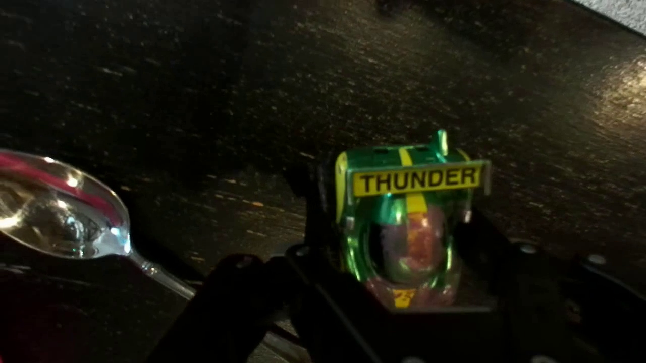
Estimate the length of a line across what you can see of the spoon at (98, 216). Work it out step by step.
Real size ≈ 3.5 cm
Endpoints: (85, 259), (108, 187)
Size in pixels = sqrt((108 - 85)^2 + (259 - 187)^2) = 76 px
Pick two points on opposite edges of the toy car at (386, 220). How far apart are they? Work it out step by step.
Real size ≈ 5.4 cm
Endpoints: (335, 223), (469, 216)
Size in pixels = sqrt((469 - 335)^2 + (223 - 216)^2) = 134 px
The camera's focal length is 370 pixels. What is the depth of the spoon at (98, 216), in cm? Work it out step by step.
Distance from the camera = focal length * real size / size in pixels = 370 * 3.5 / 76 = 17.0 cm
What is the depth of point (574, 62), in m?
0.204
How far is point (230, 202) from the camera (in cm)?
18.8
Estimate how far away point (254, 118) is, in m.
0.181
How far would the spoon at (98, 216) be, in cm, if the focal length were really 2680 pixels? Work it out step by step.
Distance from the camera = focal length * real size / size in pixels = 2680 * 3.5 / 76 = 123.4 cm
